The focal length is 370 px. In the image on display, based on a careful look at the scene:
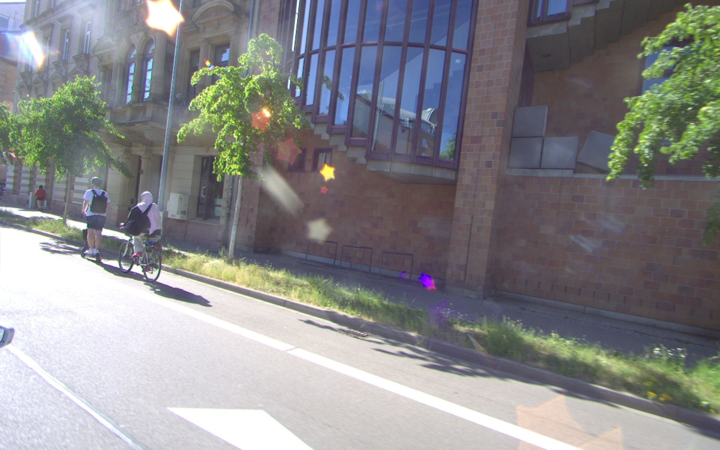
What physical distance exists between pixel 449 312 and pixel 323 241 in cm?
664

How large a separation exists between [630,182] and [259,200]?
37.0 feet

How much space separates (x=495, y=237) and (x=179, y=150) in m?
13.5

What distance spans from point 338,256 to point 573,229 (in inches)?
282

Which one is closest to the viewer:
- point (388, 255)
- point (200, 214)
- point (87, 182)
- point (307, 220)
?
point (388, 255)

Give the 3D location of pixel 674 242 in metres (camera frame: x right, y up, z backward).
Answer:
(6.90, -0.15, -8.17)

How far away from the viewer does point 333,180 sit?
1316cm

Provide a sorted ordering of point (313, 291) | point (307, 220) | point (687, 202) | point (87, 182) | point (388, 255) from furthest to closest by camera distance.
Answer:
point (87, 182) → point (307, 220) → point (388, 255) → point (687, 202) → point (313, 291)

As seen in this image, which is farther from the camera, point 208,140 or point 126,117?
point 126,117

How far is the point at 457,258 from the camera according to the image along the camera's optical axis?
9.69 metres

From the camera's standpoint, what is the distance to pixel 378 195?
1217 centimetres

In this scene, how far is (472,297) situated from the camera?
9431 millimetres

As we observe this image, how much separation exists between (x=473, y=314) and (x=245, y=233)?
938 cm

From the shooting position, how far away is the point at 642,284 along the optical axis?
845 centimetres

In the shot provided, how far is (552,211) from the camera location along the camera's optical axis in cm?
946

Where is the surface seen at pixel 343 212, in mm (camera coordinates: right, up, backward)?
(-629, 754, -12862)

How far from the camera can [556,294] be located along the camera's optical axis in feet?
30.6

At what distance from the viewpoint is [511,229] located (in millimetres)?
9950

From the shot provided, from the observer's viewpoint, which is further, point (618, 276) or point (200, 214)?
point (200, 214)

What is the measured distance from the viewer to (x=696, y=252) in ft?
26.1

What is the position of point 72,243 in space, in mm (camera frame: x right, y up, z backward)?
(-9431, -250, -12094)

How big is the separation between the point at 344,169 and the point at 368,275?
3.79 meters

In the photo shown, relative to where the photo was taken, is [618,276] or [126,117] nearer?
[618,276]
